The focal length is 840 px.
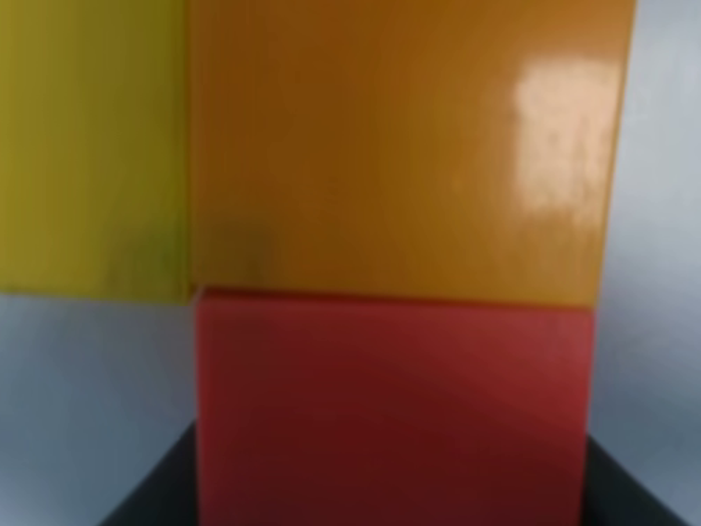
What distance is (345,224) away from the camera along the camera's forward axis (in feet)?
0.249

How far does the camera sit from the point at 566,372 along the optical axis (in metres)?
0.077

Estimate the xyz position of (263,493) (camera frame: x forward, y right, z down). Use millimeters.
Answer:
(81, -8, 22)

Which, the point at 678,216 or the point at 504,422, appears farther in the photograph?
the point at 678,216

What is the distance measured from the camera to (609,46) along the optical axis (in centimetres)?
7.1

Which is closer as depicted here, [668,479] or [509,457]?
[509,457]

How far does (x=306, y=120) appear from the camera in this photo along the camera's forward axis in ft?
0.242

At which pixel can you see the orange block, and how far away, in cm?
[399,100], 7.3 cm

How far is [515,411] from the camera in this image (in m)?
0.078

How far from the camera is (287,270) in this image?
7.7 cm

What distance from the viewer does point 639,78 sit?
0.107 metres

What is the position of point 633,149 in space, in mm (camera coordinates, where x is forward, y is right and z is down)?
(110, 37, -15)

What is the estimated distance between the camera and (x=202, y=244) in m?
0.077

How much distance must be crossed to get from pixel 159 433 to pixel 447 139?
77 millimetres

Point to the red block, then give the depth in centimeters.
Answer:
(392, 422), 7.9 centimeters

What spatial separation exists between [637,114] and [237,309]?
2.43 inches

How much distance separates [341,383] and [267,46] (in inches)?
1.21

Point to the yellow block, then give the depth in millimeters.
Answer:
[45,88], 77 millimeters

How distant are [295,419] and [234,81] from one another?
0.103ft
